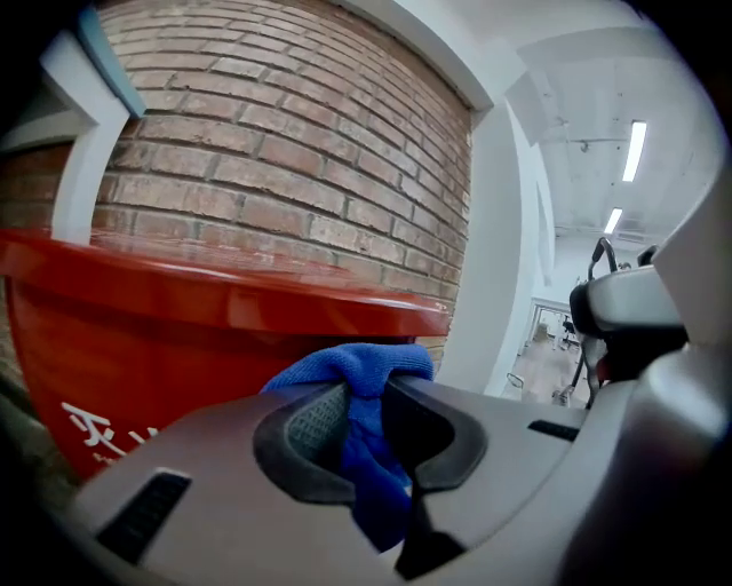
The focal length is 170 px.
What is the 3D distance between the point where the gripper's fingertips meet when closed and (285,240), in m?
0.262

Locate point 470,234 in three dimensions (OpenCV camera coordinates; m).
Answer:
(0.396, -0.215, 0.581)

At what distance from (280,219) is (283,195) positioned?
0.141ft

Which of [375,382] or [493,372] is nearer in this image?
[375,382]

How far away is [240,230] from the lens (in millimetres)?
235

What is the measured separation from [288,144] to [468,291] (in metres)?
0.666

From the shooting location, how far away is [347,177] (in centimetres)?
31.4

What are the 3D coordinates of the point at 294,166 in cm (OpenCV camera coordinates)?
(-12.8, -22.2, 25.7)

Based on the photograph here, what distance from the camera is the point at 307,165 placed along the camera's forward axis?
26.8 centimetres

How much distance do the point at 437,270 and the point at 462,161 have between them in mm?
465

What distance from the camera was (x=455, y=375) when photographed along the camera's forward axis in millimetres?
568

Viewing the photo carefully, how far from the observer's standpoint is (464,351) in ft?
1.829

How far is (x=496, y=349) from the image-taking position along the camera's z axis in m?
0.470

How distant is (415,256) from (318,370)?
1.375 ft

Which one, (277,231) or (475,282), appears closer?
(277,231)

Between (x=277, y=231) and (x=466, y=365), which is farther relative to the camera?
(x=466, y=365)

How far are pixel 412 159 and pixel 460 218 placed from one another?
0.281 meters

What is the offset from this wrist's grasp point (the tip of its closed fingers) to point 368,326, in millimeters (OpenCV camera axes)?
(-6, -29, 5)

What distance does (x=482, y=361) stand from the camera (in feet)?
1.648

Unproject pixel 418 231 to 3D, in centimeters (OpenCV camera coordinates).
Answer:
(14.1, -16.0, 44.4)

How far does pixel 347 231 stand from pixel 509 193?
1.945 feet

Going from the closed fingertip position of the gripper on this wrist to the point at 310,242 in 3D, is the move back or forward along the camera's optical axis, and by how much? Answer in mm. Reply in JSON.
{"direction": "forward", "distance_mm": 191}

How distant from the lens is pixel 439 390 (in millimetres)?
76

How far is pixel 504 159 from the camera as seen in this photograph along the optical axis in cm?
45.1

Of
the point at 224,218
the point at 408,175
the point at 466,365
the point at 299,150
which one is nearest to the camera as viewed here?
the point at 224,218

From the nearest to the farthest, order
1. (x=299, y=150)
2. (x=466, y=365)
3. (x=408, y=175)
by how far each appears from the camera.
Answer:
(x=299, y=150)
(x=408, y=175)
(x=466, y=365)

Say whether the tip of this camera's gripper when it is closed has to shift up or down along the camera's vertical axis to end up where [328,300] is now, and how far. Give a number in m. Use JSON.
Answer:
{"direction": "up", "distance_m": 0.047}
